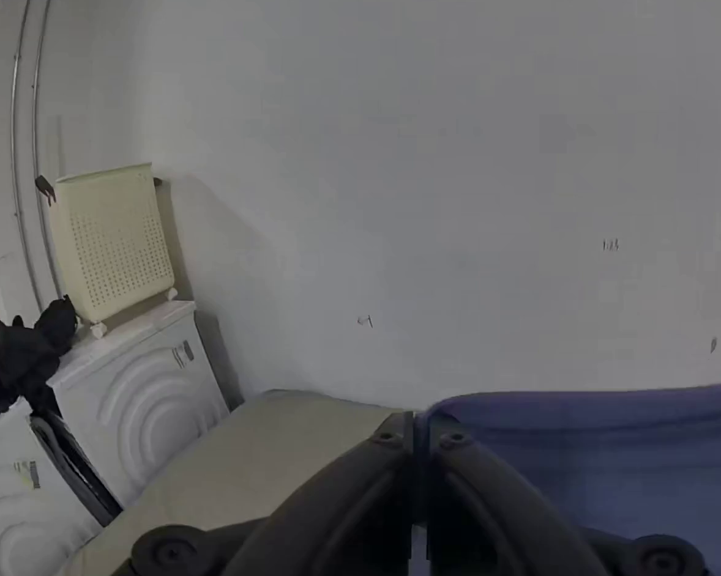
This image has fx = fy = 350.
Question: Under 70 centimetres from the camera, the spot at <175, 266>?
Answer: no

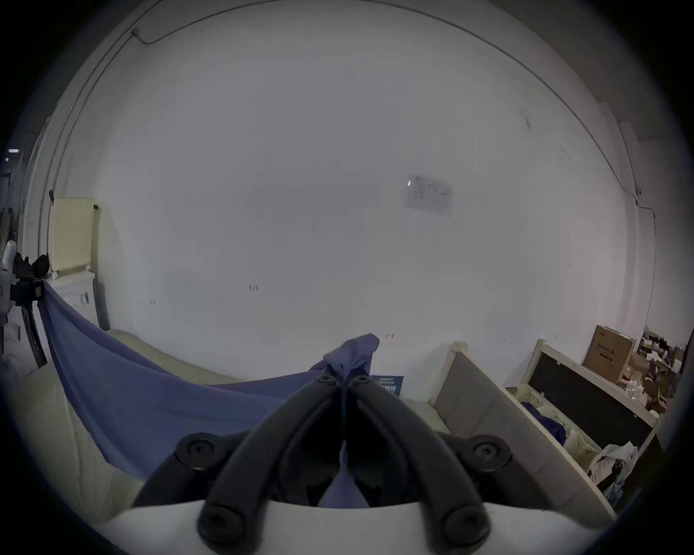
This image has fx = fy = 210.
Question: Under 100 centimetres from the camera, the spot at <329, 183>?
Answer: yes

